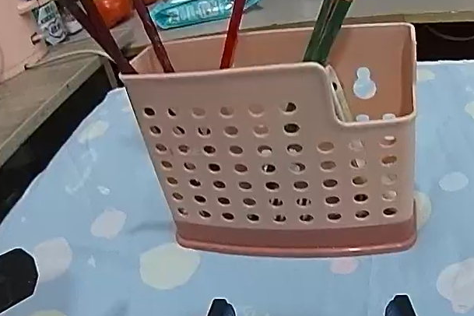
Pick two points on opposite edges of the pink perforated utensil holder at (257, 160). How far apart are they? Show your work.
Actual span ≈ 16.0 cm
Edge pixels: (267, 29), (280, 255)
Apparent span = sqrt((280 - 267)^2 + (255 - 29)^2) = 226 px
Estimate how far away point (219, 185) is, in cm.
32.8
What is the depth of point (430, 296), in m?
0.299
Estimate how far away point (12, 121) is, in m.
0.540
